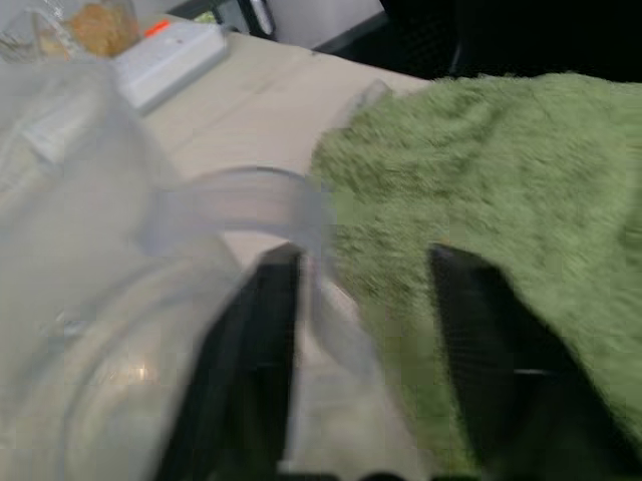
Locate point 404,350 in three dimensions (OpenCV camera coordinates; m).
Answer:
(0.025, 0.032, 0.114)

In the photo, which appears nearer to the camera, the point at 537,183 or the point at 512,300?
the point at 512,300

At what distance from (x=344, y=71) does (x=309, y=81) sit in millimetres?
26

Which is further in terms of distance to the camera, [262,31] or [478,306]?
[262,31]

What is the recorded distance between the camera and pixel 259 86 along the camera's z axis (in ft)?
1.018

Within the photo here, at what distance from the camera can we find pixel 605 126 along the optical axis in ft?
0.421

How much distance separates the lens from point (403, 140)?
6.26 inches

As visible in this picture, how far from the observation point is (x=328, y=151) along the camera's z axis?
17.2cm

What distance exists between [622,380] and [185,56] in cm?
37.2

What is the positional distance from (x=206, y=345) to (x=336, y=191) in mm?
106

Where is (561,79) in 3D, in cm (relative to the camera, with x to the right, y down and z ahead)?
(8.4, -5.5, 13.6)

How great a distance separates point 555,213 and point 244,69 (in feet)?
0.960

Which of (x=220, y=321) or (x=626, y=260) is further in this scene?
(x=626, y=260)

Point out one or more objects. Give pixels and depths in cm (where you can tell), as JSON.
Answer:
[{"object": "green cloth", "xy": [502, 189], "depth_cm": 13.3}, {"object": "cup", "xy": [110, 331]}]

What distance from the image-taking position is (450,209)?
0.134 metres

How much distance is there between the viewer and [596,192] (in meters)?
0.127

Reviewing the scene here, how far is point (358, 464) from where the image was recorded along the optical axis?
0.114 metres

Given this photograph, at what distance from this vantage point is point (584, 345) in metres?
0.103
